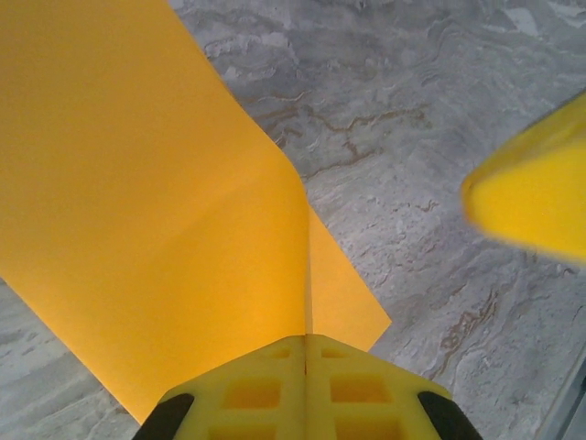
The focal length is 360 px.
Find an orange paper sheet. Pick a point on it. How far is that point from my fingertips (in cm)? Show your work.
Where the fingertips would meet: at (302, 355), depth ≈ 9.3 cm
Orange paper sheet: at (161, 233), depth ≈ 12.6 cm
Ahead = object depth - fingertip depth = 12.6 - 9.3 = 3.3 cm
Right of the fingertips ≈ -4.9 cm
Down from the fingertips ≈ -3.1 cm
Distance = √(ahead² + right² + down²) = √(3.3² + (-4.9)² + (-3.1)²) = 6.7 cm
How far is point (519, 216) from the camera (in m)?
0.096
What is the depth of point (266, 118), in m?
0.150
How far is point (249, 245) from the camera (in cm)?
13.8
